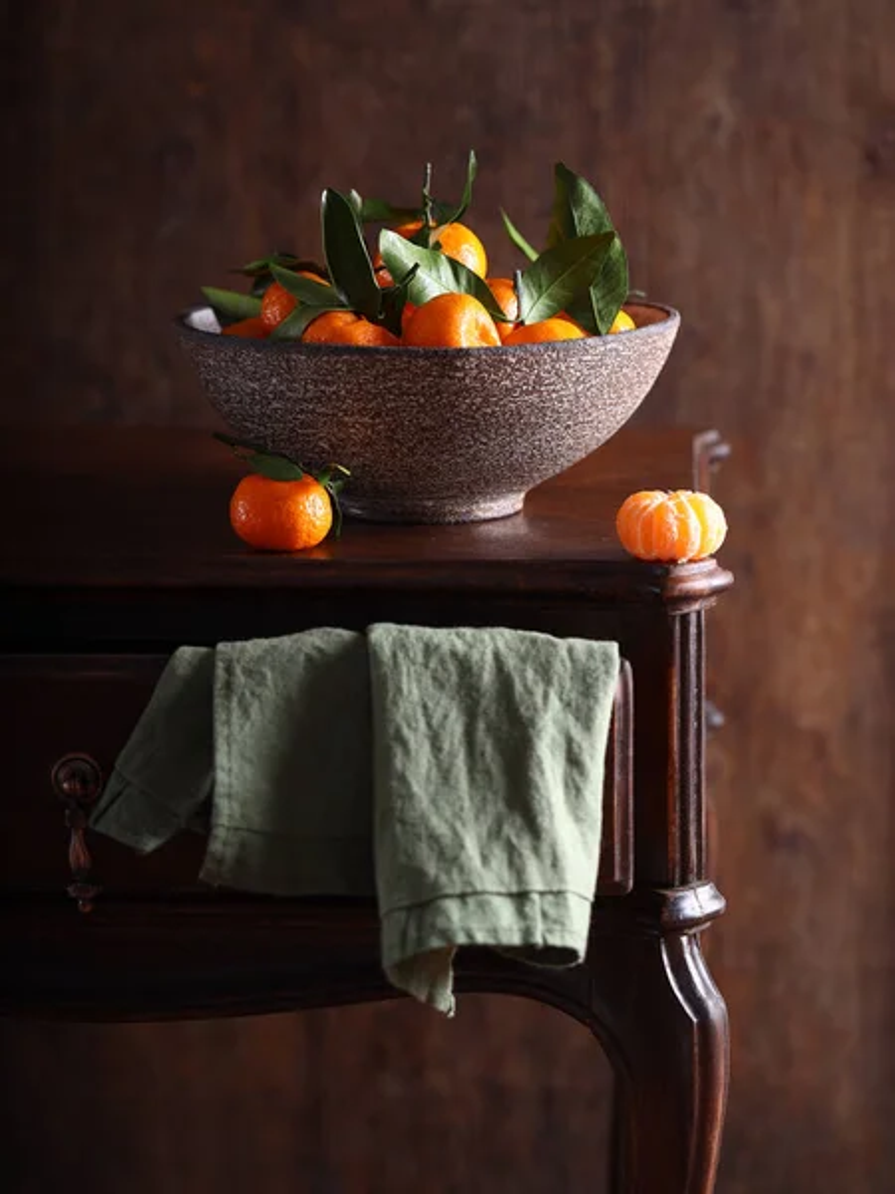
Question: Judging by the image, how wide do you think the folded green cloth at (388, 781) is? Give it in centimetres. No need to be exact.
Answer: Roughly 24 centimeters.

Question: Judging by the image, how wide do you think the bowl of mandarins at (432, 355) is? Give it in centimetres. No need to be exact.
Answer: Roughly 26 centimeters.

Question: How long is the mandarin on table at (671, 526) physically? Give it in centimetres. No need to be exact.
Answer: Probably 6 centimeters.

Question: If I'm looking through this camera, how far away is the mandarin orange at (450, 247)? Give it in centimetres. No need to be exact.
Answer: Estimated at 154 centimeters.

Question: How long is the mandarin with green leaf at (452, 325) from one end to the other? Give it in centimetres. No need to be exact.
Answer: Roughly 5 centimeters.

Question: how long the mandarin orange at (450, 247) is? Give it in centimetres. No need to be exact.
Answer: It comes to about 6 centimeters.

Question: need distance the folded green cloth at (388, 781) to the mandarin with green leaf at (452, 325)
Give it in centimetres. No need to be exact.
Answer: Close to 25 centimeters.

